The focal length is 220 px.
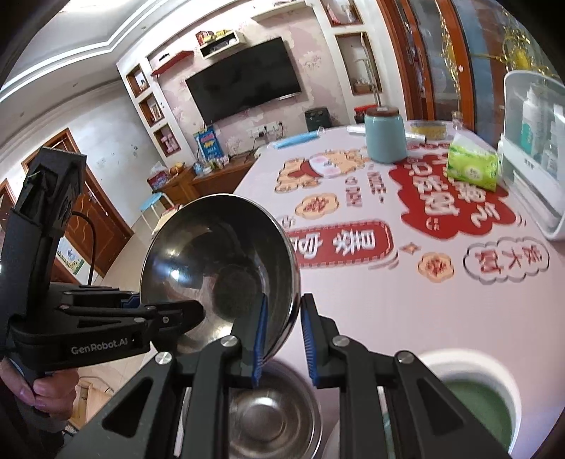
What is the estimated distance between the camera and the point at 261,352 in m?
0.081

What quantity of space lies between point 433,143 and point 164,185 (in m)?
2.443

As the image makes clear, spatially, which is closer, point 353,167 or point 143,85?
point 353,167

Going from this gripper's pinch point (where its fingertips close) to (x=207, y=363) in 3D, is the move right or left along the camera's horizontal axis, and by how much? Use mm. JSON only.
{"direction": "left", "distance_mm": 27}

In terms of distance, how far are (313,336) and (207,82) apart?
95.41 inches

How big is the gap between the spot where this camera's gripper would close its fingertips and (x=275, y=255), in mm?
36

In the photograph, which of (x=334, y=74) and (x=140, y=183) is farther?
(x=140, y=183)

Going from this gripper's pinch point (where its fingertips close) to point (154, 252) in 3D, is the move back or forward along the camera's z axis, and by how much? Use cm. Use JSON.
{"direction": "forward", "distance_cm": 2.3}

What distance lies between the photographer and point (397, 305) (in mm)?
239

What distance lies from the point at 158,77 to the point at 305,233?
2690 mm

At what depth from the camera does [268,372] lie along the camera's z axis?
0.183 metres

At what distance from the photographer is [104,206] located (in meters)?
2.392

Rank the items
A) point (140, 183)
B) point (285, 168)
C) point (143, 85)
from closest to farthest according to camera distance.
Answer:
point (285, 168), point (143, 85), point (140, 183)

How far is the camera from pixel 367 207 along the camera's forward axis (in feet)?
1.280

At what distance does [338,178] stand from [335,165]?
0.078 meters

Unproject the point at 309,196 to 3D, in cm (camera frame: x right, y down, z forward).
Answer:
(5.8, -10.7, 47.8)

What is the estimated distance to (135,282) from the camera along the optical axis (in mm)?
1875

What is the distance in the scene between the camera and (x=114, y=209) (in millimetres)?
2499

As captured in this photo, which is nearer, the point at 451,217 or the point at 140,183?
the point at 451,217

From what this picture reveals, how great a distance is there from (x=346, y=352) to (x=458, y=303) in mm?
244

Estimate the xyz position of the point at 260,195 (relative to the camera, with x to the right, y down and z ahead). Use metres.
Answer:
(-0.062, -0.127, 0.558)

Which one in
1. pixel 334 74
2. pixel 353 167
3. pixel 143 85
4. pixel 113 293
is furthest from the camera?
pixel 143 85

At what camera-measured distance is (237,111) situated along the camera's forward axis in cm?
187.0

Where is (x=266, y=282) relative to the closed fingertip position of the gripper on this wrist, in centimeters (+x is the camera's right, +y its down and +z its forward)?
(-1.4, -0.7, 2.8)

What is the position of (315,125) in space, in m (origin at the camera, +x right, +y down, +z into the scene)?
(0.275, -1.028, 1.666)

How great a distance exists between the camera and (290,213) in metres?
0.452

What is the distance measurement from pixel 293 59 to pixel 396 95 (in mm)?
983
